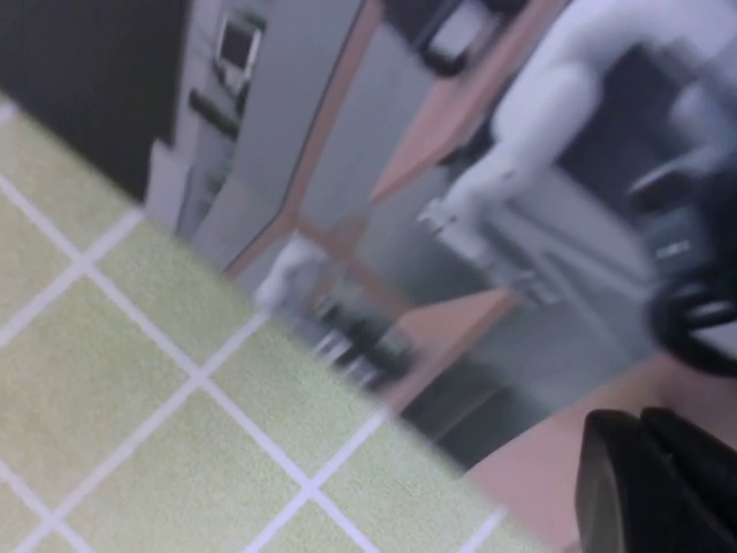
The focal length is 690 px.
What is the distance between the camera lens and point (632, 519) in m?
0.08

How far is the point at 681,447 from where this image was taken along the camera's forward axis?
9.6cm

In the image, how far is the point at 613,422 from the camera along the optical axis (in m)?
0.10

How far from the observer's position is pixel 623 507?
84 mm

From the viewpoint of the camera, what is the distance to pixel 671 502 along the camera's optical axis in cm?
8.2

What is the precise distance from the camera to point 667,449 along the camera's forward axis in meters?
0.10

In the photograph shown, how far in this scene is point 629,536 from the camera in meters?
0.08

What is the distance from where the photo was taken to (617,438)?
9.9cm

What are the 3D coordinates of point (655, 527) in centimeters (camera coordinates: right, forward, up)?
(3.2, 7.7, -2.7)

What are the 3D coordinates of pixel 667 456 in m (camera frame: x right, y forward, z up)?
(0.041, 0.094, -0.023)

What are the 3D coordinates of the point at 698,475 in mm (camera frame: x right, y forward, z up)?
(43, 91, -25)

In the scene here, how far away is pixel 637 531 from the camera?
0.08 metres
